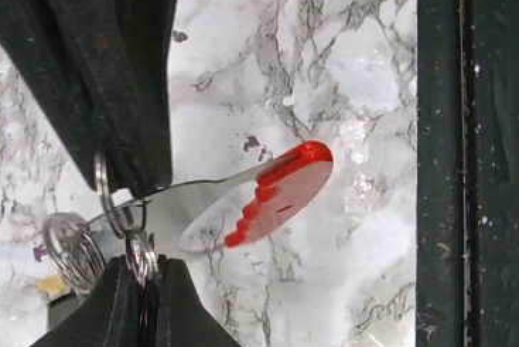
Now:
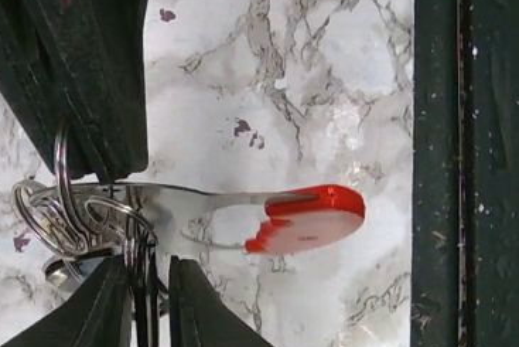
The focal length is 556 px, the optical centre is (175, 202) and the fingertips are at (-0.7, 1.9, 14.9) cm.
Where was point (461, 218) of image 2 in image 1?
[466, 230]
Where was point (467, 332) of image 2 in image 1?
[472, 341]
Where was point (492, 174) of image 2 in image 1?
[495, 187]
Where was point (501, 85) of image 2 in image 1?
[503, 101]
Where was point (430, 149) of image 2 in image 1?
[434, 163]
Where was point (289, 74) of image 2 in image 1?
[296, 91]
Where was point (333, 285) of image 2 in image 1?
[339, 294]
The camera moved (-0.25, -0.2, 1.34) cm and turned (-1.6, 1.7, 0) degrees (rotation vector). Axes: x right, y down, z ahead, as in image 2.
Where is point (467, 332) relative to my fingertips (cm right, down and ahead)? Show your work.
In image 1: (472, 341)
Lens distortion: small
Without the rotation = (472, 341) rotated by (1.6, -1.7, 0) degrees = (449, 323)
Shift in x = 449 − 467 = -18 px
Pixels from centre = 449 − 175 = 274 px
Depth = (focal length × move right − pixels from centre × move ahead) / shift = (556 × (-0.25) − 274 × 1.34) / (-18) = (-139 − 367.16) / (-18) = -506.16 / (-18) = 28.1 cm
Right of the camera = (x − centre x) × depth / focal length = (467 − 175) × 28.1 / 556 = 14.8 cm
Down from the camera = (y − centre y) × depth / focal length = (332 − 202) × 28.1 / 556 = 6.6 cm
Offset = (right, down, depth) − fingertips = (14.8, 6.6, 28.1) − (-0.7, 1.9, 14.9) = (15.5, 4.7, 13.2) cm
Between the fingers? no
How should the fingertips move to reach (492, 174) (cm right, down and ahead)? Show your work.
In image 1: (495, 187)
Lens distortion: small
Without the rotation = (495, 187) rotated by (1.6, -1.7, 0) degrees = (474, 172)
Shift in x = 474 − 492 = -18 px
Pixels from centre = 474 − 175 = 299 px
Depth = (focal length × move right − pixels from centre × move ahead) / shift = (556 × (-0.25) − 299 × 1.34) / (-18) = (-139 − 400.66) / (-18) = -539.66 / (-18) = 30.0 cm
Right of the camera ≈ 17.3 cm
Down from the camera ≈ -1.5 cm
Offset = (right, down, depth) − fingertips = (17.3, -1.5, 30.0) − (-0.7, 1.9, 14.9) = (18.0, -3.4, 15.1) cm
Between the fingers? no
